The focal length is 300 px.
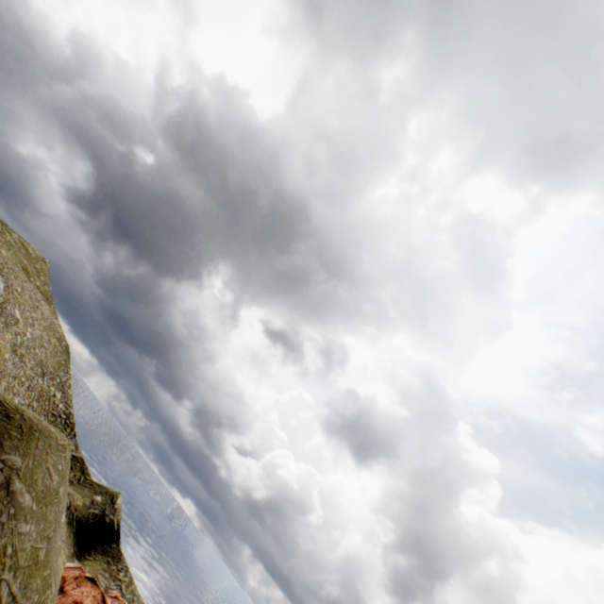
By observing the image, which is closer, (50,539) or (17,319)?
(50,539)

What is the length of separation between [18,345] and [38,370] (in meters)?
4.83

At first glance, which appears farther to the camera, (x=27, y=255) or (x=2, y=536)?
(x=27, y=255)

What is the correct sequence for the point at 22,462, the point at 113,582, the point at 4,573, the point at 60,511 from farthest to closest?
the point at 113,582
the point at 60,511
the point at 22,462
the point at 4,573

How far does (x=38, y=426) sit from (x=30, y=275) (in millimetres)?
51064

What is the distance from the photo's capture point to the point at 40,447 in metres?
20.0

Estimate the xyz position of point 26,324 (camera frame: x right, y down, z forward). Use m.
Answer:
(-38.80, 3.13, 42.59)

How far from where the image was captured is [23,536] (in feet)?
55.2

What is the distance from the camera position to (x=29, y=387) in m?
39.2

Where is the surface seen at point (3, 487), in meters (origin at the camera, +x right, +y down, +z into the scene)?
(-16.27, 10.10, 16.45)

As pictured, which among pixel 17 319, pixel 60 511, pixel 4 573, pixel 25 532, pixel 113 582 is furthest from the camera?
pixel 17 319

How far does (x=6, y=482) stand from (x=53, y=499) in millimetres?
4213

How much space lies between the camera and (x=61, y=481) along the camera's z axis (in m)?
20.9

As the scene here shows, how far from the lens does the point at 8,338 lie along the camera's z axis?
36.7m

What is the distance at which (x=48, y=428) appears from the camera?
2181cm

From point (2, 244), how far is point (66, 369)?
22.0 metres

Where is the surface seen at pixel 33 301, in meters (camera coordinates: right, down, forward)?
(-41.48, -0.07, 46.66)

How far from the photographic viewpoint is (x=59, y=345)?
51406 millimetres

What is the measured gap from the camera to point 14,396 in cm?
3603

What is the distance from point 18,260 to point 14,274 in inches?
628

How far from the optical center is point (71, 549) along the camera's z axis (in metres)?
29.2

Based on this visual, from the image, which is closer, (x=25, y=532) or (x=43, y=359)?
(x=25, y=532)

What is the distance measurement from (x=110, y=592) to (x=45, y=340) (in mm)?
37340
